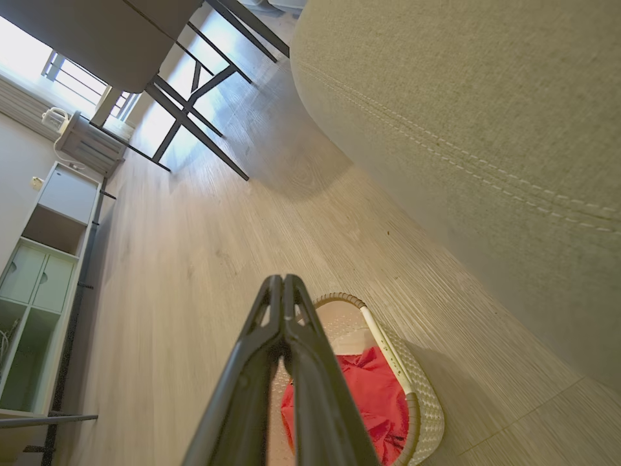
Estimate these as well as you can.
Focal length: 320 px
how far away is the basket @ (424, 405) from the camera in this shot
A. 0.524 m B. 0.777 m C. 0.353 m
C.
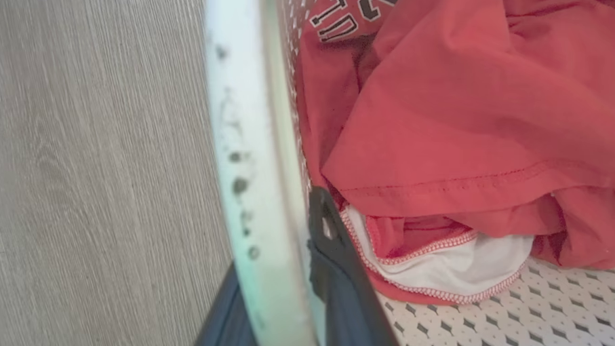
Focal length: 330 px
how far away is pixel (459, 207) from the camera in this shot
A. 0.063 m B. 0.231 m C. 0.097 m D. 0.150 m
D.
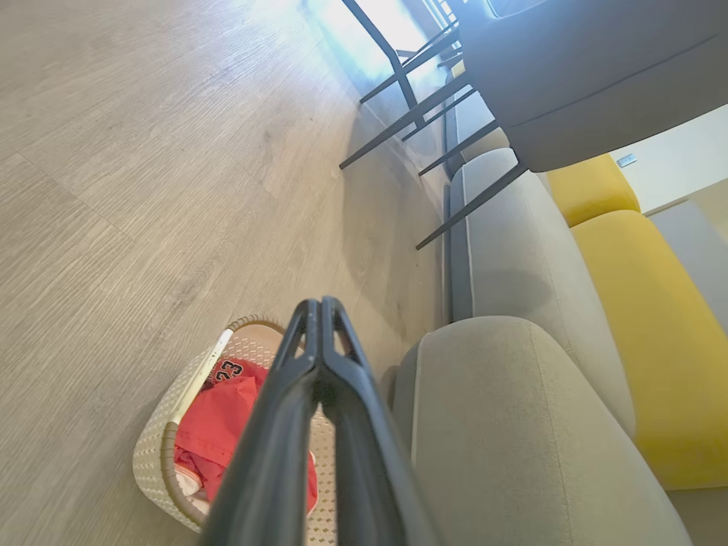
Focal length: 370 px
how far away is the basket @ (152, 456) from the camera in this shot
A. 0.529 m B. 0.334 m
B.
